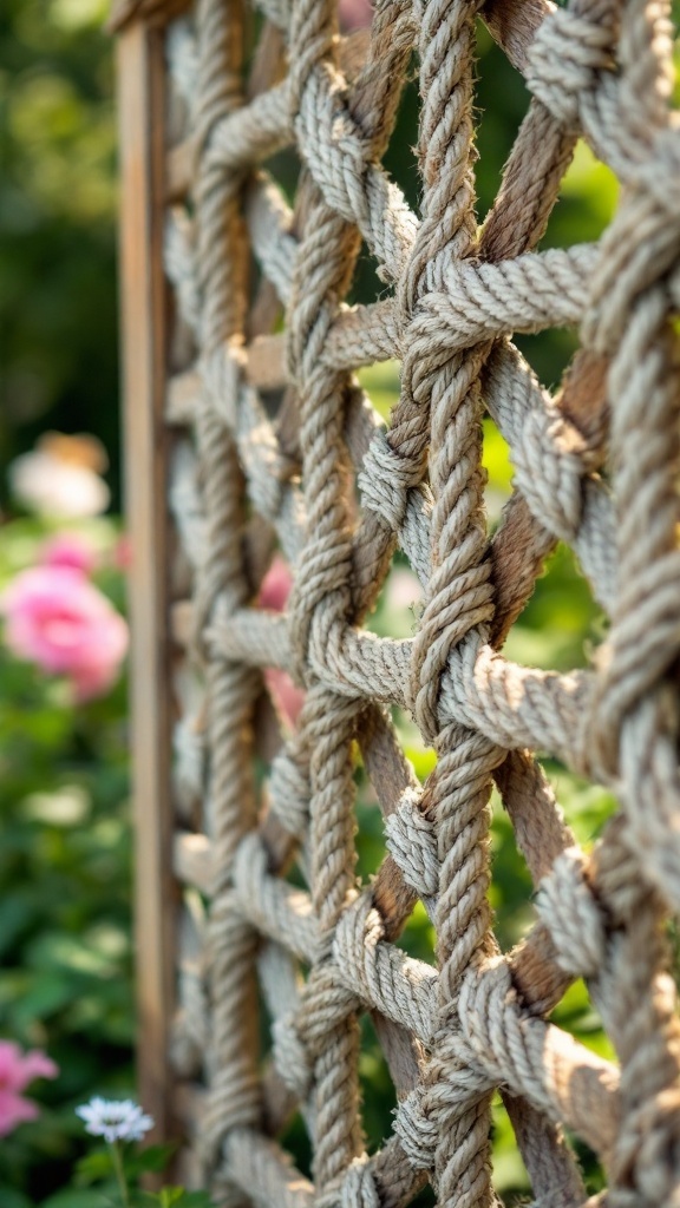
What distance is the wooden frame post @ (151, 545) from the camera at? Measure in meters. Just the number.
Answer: 1.53
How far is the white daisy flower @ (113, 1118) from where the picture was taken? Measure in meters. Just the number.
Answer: 1.22
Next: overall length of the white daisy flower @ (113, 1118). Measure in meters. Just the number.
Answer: 0.05
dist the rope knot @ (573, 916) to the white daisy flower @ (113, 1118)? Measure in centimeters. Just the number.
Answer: 39
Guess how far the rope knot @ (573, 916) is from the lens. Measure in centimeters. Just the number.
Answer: 99
